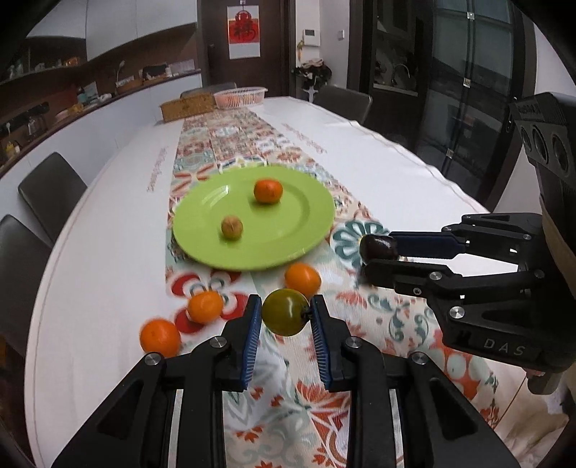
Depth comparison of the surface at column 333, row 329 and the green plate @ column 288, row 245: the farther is the green plate @ column 288, row 245.
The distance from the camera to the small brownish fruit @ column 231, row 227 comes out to 25.0 cm.
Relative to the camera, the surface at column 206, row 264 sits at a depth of 22.1 cm.
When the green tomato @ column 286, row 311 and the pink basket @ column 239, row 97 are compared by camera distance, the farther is the pink basket.
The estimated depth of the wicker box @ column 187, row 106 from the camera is 80.3 cm.
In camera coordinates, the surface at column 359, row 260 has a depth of 24.8 cm.
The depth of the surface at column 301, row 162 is 42.4 cm.
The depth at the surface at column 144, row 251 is 26.0 cm.
